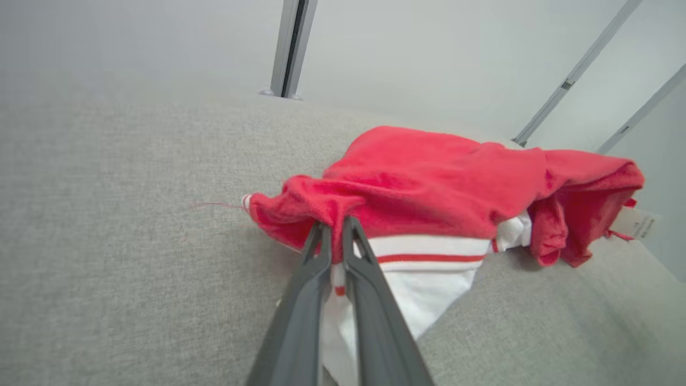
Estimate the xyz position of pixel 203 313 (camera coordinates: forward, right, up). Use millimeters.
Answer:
(126, -68, -52)

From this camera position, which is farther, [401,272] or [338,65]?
[338,65]

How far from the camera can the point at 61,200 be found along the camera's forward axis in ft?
0.461

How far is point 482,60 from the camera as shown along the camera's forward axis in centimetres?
77.9

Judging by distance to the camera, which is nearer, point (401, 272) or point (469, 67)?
point (401, 272)

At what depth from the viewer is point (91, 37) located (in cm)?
45.5

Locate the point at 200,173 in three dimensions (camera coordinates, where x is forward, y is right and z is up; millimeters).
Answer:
(188, -102, 23)

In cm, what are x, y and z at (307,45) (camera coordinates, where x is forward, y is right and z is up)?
(60.0, -8.2, 36.9)

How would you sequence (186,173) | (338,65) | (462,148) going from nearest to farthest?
(186,173) → (462,148) → (338,65)

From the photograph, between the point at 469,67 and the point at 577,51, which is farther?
the point at 577,51

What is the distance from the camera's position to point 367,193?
0.125m

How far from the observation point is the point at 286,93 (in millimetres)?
682

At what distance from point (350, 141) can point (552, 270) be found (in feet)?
0.803

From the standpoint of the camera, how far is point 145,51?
50.2cm

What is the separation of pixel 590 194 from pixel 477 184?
138 mm

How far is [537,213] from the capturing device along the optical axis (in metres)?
0.219

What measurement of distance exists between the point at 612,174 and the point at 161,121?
37.5 centimetres

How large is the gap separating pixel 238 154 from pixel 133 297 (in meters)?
0.130

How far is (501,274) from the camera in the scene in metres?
0.220

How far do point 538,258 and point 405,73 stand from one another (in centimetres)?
65.9

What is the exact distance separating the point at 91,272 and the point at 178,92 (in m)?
0.218

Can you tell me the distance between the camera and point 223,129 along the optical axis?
0.239 m

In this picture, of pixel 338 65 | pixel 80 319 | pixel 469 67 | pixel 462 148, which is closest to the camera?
pixel 80 319
